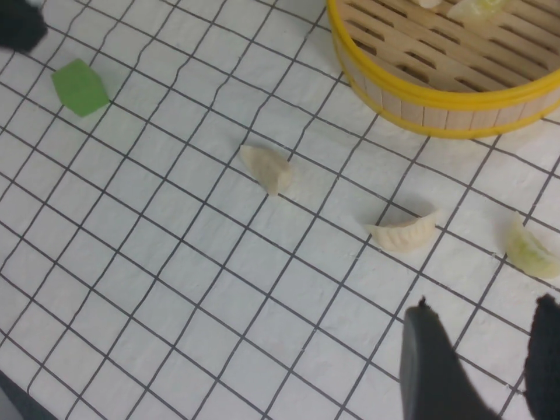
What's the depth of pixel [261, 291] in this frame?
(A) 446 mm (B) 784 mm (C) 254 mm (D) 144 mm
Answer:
(A)
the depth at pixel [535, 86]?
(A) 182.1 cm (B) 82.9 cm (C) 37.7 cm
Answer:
(C)
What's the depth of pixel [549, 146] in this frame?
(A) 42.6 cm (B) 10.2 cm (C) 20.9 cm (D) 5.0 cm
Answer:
(A)
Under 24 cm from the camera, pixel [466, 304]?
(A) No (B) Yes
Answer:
(A)
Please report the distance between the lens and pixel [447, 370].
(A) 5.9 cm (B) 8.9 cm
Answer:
(B)
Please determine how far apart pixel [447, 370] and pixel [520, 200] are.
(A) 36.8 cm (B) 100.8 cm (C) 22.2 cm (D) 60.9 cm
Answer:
(A)
